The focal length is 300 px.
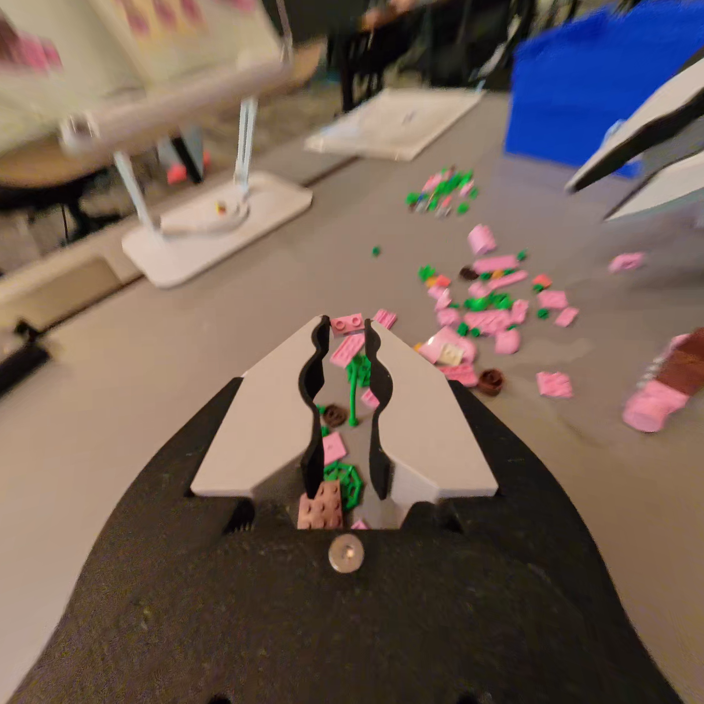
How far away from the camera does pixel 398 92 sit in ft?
2.11

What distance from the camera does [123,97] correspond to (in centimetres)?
21.9

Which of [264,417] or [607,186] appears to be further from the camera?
[607,186]

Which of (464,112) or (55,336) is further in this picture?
(464,112)

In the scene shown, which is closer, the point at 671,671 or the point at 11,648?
the point at 671,671

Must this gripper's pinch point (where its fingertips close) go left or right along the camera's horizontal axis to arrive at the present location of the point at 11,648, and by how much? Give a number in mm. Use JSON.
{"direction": "left", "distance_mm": 172}

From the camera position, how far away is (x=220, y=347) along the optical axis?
0.848 ft

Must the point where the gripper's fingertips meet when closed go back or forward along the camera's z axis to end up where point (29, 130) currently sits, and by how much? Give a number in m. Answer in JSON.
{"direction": "forward", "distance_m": 0.044}

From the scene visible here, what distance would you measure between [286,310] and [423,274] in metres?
0.13

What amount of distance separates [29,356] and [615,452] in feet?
1.49

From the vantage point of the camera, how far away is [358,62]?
2.04 meters

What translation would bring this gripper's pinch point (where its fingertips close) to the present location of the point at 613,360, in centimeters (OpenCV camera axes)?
(17.7, 2.0, 4.7)

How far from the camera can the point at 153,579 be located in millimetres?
50

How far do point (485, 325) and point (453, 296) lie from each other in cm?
4.5

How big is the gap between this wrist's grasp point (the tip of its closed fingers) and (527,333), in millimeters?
150

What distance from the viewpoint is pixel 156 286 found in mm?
328

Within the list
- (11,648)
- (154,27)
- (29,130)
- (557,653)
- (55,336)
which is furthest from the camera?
(55,336)

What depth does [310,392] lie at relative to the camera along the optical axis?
0.297ft

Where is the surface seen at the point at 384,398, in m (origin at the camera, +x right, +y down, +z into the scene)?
(0.011, 0.016, 0.104)

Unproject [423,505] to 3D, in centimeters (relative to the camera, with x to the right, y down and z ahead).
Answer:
(1.5, 3.2, 6.1)

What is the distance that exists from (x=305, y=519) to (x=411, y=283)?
0.21 meters

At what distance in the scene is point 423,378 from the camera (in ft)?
0.32

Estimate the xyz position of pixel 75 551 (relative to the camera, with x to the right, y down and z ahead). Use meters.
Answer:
(-0.162, 0.117, 0.173)

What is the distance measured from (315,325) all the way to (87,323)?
315mm

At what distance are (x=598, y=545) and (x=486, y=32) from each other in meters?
2.50

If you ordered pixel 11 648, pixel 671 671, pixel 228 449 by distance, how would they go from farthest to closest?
pixel 11 648 > pixel 671 671 > pixel 228 449

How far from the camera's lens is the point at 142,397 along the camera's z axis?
0.24m
